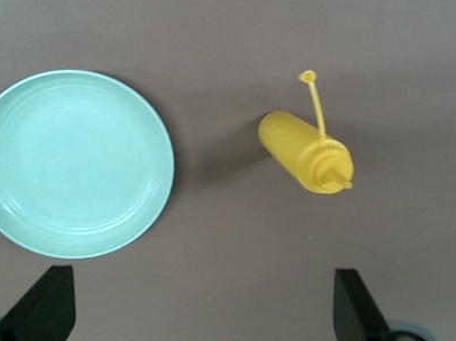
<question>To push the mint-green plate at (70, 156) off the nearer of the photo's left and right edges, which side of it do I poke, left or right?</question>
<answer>right</answer>
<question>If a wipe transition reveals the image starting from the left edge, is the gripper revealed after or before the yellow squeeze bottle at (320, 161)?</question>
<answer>before</answer>
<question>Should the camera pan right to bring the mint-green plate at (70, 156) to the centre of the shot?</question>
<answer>no</answer>
